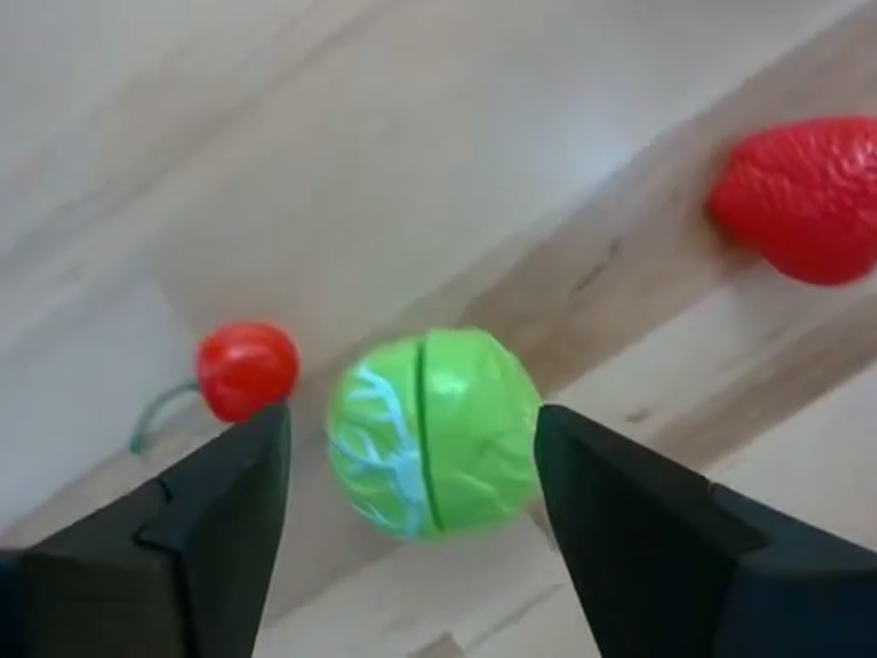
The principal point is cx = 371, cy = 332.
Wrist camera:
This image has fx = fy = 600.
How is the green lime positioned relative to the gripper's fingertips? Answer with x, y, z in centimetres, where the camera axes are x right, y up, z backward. (0.4, -0.3, -2.1)
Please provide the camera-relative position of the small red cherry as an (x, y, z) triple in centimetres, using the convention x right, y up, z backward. (-3.0, -0.9, -14.5)
